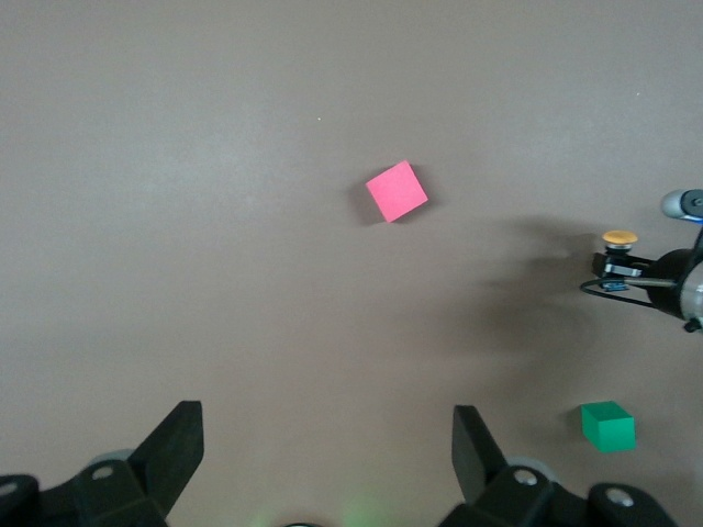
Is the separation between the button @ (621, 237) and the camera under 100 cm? Yes
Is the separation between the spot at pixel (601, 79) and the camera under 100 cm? Yes
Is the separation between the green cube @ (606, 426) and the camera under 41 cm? No
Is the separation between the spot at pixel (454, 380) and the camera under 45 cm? No
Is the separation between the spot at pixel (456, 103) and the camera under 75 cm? Yes
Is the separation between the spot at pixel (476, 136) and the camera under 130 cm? Yes
